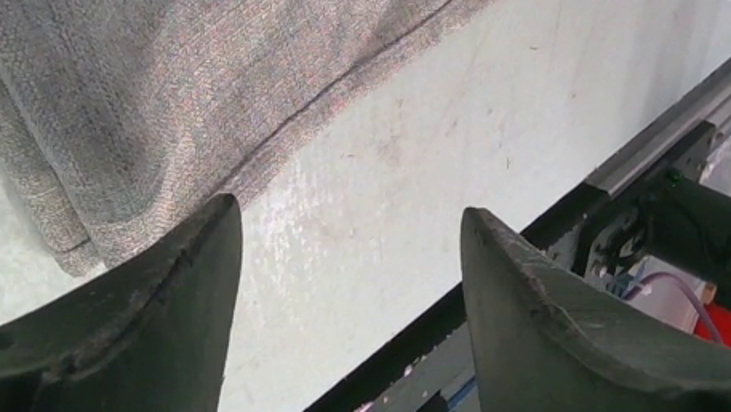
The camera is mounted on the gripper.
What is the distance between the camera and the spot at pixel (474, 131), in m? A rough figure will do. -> About 0.30m.
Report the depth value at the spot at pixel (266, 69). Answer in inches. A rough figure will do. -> 8in.
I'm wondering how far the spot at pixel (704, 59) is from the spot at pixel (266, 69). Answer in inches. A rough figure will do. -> It's about 17in.
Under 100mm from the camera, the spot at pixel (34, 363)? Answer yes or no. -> Yes
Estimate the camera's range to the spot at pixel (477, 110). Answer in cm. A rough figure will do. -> 29cm from the camera.
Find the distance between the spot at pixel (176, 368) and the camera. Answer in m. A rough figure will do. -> I'd say 0.10m.
